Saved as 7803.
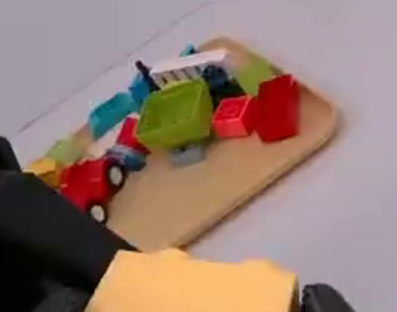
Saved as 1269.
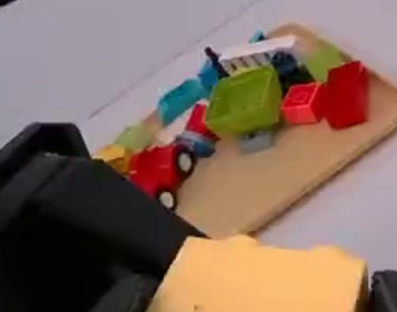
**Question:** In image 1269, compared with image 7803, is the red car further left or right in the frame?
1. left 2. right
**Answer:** 2

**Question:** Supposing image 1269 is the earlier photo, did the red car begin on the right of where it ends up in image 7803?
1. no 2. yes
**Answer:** 2

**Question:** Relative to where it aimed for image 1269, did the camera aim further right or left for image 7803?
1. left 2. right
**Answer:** 2

